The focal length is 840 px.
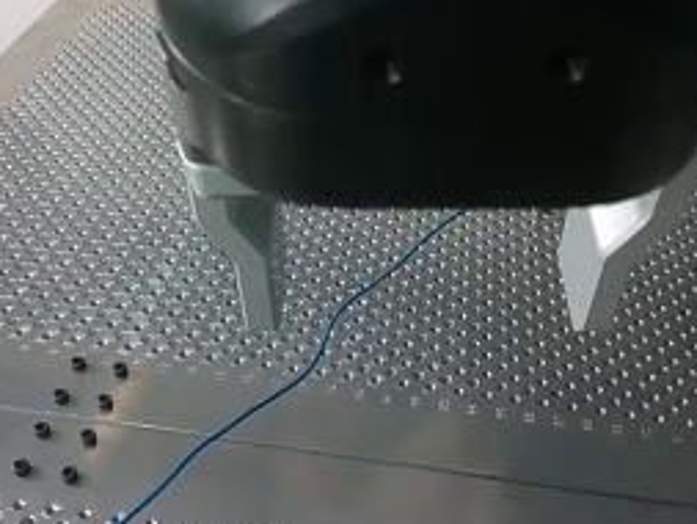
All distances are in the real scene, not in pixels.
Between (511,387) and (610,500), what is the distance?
0.347 ft

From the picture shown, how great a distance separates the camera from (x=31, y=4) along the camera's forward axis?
1.655m

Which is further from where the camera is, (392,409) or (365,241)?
(365,241)

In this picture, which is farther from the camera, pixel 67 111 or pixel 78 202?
pixel 67 111

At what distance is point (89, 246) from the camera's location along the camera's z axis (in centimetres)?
69.3

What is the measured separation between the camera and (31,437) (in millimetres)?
540

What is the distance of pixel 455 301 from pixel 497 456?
15.2 cm

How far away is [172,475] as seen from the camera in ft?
1.691

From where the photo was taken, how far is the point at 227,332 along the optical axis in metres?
0.625

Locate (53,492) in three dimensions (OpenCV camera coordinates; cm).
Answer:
(-17.8, 14.0, 50.9)

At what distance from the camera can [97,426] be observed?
0.549 m

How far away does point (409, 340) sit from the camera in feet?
2.063

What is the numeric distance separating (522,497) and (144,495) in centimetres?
23.4

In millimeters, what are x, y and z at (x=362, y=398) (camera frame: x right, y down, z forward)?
(10, 95, 582)

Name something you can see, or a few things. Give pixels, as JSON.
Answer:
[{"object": "cable", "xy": [320, 346]}]

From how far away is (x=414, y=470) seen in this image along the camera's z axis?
1.760ft

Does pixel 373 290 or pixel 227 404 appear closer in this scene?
pixel 227 404

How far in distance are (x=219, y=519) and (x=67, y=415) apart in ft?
0.433
